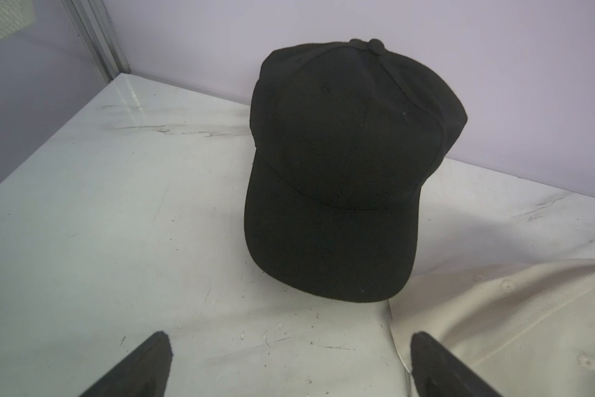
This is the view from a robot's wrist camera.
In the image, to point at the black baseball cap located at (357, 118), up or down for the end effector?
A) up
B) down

A)

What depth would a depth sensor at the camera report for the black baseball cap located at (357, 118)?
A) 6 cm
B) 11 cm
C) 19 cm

C)

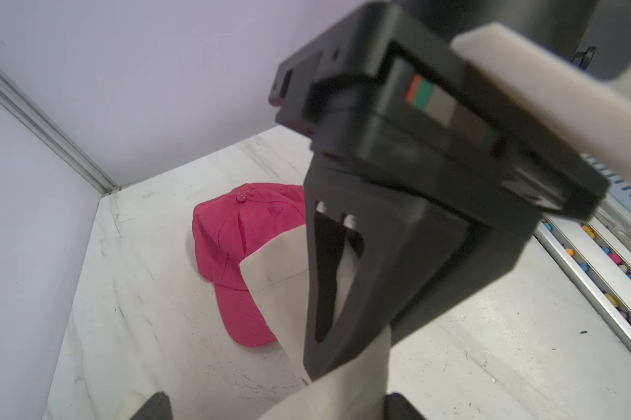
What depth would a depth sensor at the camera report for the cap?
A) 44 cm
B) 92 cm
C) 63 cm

A)

